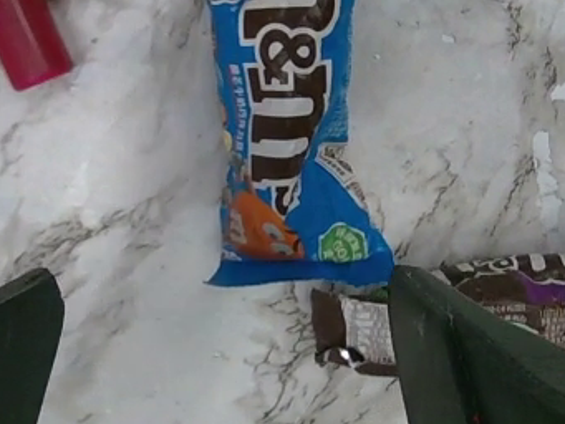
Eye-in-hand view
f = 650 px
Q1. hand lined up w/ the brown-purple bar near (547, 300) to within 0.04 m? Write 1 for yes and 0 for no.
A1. 0

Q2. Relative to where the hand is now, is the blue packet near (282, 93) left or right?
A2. right

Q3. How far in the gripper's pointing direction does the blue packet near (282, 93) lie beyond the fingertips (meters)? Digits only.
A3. 0.052

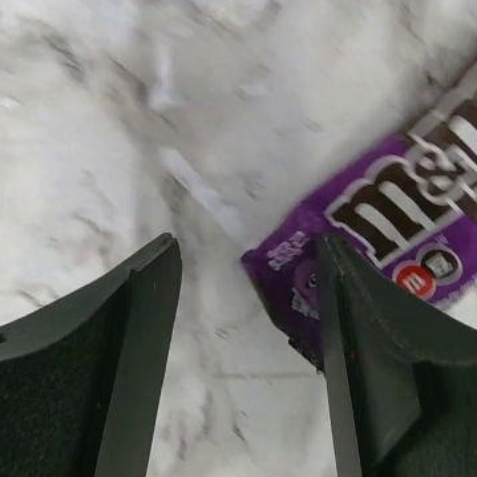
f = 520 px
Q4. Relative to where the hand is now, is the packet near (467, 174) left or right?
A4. right

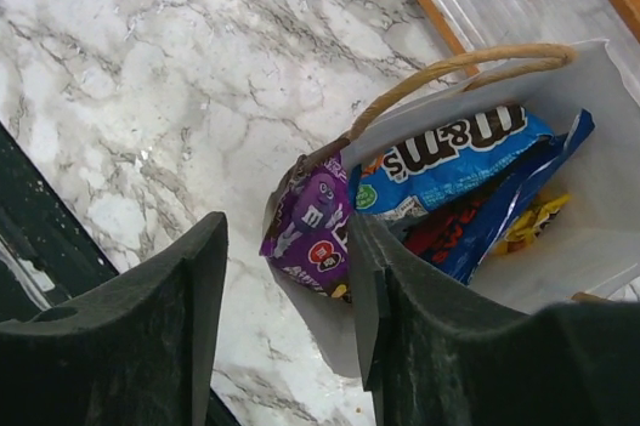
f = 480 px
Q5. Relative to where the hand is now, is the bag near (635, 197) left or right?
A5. right

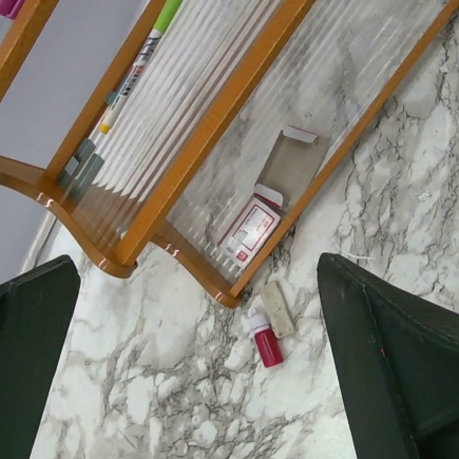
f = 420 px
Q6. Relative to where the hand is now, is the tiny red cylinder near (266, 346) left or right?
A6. right

